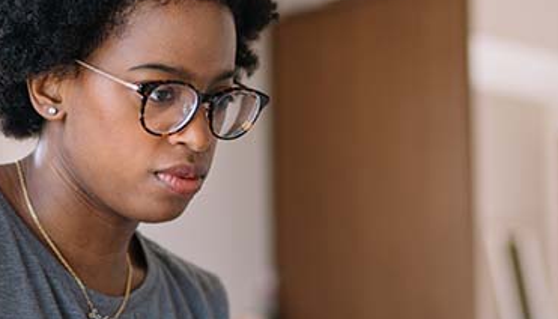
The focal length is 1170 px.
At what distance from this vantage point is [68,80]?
1.35 meters

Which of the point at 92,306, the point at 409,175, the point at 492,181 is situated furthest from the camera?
the point at 492,181

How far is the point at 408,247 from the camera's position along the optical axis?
416 cm

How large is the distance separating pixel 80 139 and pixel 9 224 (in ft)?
0.43

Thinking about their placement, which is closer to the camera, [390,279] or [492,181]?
[390,279]

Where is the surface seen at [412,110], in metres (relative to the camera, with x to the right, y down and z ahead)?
(0.48, -0.17, 4.19)

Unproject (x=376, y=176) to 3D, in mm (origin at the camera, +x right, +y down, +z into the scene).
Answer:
(359, 64, 4284)

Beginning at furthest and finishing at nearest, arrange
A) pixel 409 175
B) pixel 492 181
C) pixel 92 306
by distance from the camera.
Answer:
pixel 492 181
pixel 409 175
pixel 92 306

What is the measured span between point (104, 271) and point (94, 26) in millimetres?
276

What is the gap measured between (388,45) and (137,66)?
307 cm

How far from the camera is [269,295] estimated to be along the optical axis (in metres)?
4.51

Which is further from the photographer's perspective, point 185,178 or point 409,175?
point 409,175

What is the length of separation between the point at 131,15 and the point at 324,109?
318cm

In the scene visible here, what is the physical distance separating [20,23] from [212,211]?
3057 mm

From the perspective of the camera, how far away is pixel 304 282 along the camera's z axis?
14.8 ft

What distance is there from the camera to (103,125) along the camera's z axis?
4.20 feet

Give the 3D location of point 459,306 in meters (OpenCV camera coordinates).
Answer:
(0.62, 0.51, 3.99)

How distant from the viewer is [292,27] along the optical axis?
15.2 feet

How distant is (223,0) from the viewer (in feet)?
4.52

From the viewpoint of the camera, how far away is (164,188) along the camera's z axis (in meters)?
1.27

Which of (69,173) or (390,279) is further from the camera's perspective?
(390,279)

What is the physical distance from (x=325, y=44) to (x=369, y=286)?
3.09 ft

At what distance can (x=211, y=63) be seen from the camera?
4.21 ft
